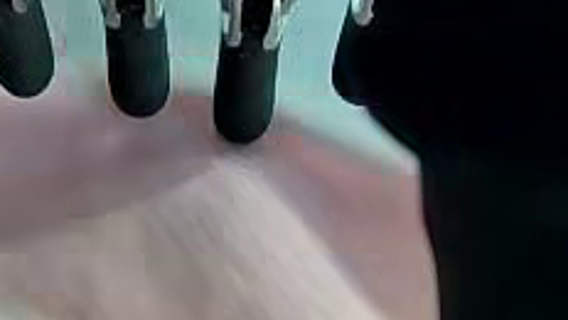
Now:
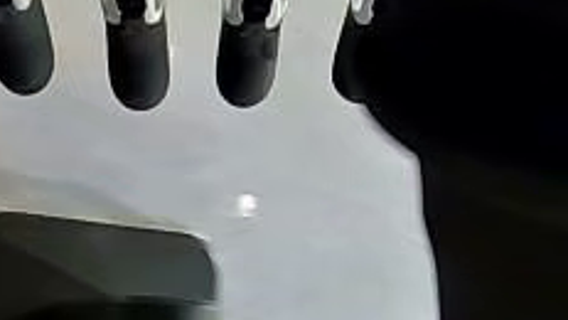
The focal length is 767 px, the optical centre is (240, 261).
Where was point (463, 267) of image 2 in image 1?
on the gripper
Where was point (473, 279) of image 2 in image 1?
on the gripper
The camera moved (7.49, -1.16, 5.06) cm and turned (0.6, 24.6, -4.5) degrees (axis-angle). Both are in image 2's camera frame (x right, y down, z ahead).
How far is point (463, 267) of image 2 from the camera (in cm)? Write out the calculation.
In image 1: it moves with the camera, so can't triangulate
Estimated depth ≈ 7.2 cm
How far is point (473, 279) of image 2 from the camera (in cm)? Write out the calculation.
In image 1: it moves with the camera, so can't triangulate
Estimated depth ≈ 7.2 cm
